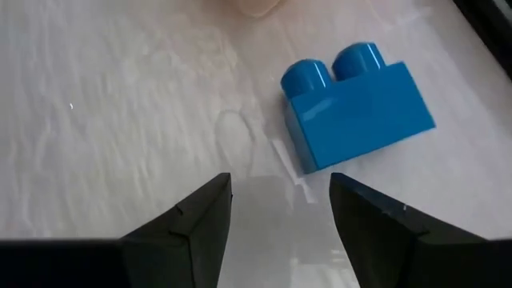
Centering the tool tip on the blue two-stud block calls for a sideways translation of 1.6 in to the right.
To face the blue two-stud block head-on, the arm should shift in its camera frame up.
